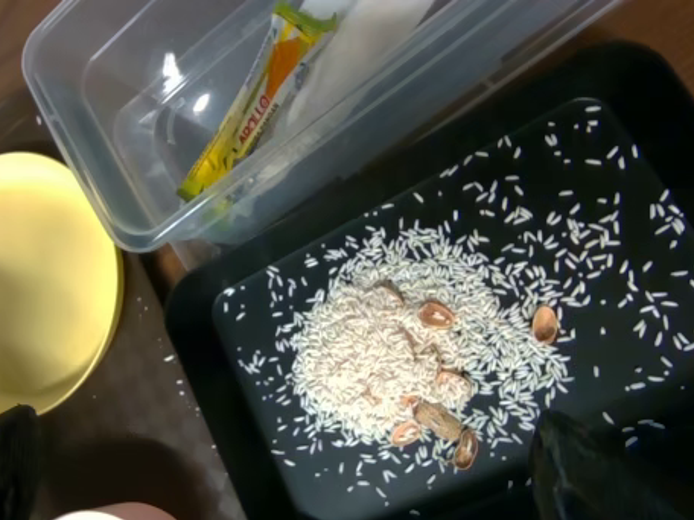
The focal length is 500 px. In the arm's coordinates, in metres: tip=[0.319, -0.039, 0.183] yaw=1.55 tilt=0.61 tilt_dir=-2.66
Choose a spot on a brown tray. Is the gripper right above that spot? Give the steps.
Brown tray: at (130, 453)
Where the gripper would land: (389, 365)
Error right in the picture ≈ -0.167 m
Error up in the picture ≈ -0.063 m
Picture right, in the arm's axes = (cos(yaw), sin(yaw)) = (cos(1.55), sin(1.55)) = (0.021, 1.000)
Picture up, in the arm's axes = (-sin(yaw), cos(yaw)) = (-1.000, 0.021)
Move = error right × picture right + error up × picture up = -0.167 × (0.021, 1.000) + (-0.063) × (-1.000, 0.021) = (0.059, -0.168) m
Target = tip + move = (0.319, -0.039) + (0.059, -0.168) = (0.378, -0.207) m
Distance to move = √(0.059² + (-0.168)²) = 0.178 m
Lined up (within 0.02 m)? 0.178 ≥ 0.02, so no
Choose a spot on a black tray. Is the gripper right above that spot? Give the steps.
Black tray: at (617, 75)
Where the gripper would land: (389, 365)
Error right in the picture ≈ 0.114 m
Error up in the picture ≈ 0.146 m
Picture right, in the arm's axes = (cos(yaw), sin(yaw)) = (cos(1.55), sin(1.55)) = (0.021, 1.000)
Picture up, in the arm's axes = (-sin(yaw), cos(yaw)) = (-1.000, 0.021)
Move = error right × picture right + error up × picture up = 0.114 × (0.021, 1.000) + 0.146 × (-1.000, 0.021) = (-0.144, 0.117) m
Target = tip + move = (0.319, -0.039) + (-0.144, 0.117) = (0.175, 0.078) m
Distance to move = √((-0.144)² + 0.117²) = 0.186 m
Lined up (within 0.02 m)? 0.186 ≥ 0.02, so no
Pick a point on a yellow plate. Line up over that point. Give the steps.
Yellow plate: at (15, 271)
Where the gripper would land: (389, 365)
Error right in the picture ≈ -0.265 m
Error up in the picture ≈ 0.057 m
Picture right, in the arm's axes = (cos(yaw), sin(yaw)) = (cos(1.55), sin(1.55)) = (0.021, 1.000)
Picture up, in the arm's axes = (-sin(yaw), cos(yaw)) = (-1.000, 0.021)
Move = error right × picture right + error up × picture up = -0.265 × (0.021, 1.000) + 0.057 × (-1.000, 0.021) = (-0.063, -0.264) m
Target = tip + move = (0.319, -0.039) + (-0.063, -0.264) = (0.256, -0.303) m
Distance to move = √((-0.063)² + (-0.264)²) = 0.271 m
Lined up before the move (within 0.02 m)? 0.271 ≥ 0.02, so no
